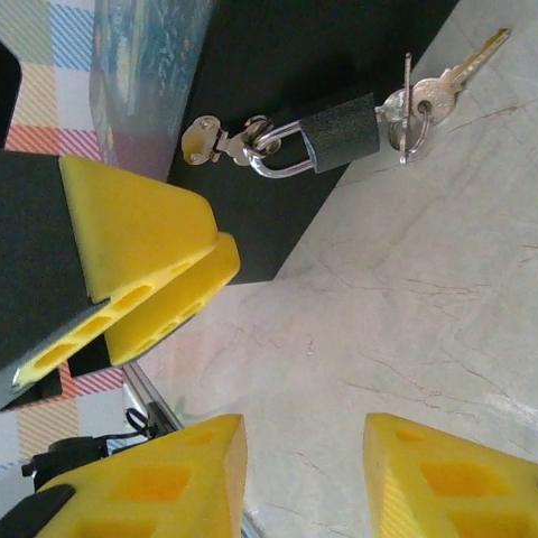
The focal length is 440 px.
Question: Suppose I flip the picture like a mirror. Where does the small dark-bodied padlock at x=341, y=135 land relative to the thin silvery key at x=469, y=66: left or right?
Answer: right

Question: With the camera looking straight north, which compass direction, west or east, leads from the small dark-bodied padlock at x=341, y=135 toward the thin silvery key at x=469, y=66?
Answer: east

